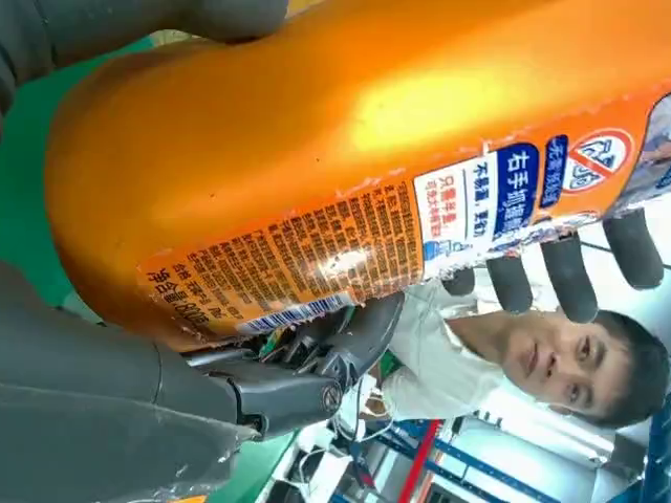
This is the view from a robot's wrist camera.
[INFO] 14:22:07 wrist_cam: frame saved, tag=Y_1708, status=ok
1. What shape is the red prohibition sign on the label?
Round, with a diagonal bar
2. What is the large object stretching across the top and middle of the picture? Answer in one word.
Bottle
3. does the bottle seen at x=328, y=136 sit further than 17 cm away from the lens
nope
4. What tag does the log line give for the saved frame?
The tag for the saved frame is Y_1708.
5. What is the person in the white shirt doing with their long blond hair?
The person's hair is short and dark, not long and blond.
